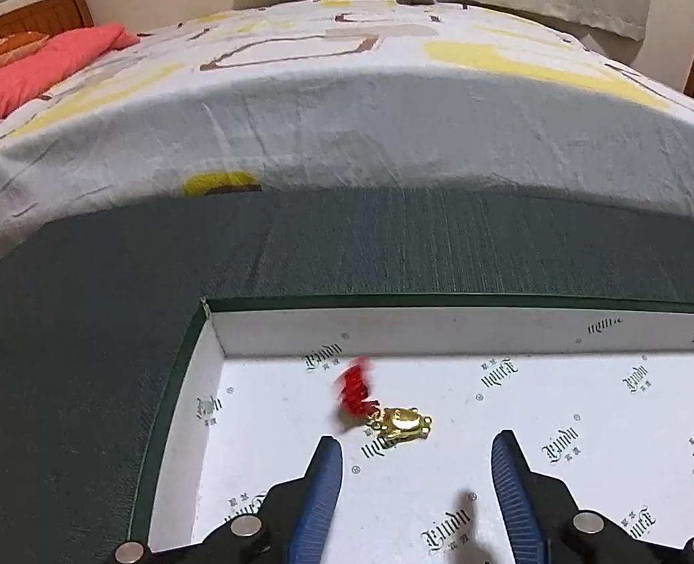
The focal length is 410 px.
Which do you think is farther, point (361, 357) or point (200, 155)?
point (200, 155)

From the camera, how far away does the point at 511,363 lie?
0.17m

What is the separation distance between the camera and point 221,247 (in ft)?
0.92

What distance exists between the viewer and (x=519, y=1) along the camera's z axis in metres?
1.24

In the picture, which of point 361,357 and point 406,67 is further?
point 406,67

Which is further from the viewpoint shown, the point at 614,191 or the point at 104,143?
the point at 104,143

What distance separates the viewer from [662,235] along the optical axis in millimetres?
284

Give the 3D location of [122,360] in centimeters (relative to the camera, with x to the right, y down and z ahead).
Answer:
(-12.7, 3.8, 20.2)

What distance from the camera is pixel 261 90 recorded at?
33.9 centimetres

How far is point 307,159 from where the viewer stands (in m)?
0.35

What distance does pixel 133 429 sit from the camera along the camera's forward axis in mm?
168

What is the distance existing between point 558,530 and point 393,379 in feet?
0.35

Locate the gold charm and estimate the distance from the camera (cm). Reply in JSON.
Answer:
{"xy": [402, 424], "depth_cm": 15.1}

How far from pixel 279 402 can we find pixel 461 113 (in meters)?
0.28

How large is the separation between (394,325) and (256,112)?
0.881ft

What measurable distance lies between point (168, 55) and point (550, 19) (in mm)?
1449

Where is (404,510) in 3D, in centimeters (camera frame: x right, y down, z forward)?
(1.8, 7.9, 12.7)

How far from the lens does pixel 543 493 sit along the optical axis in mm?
77
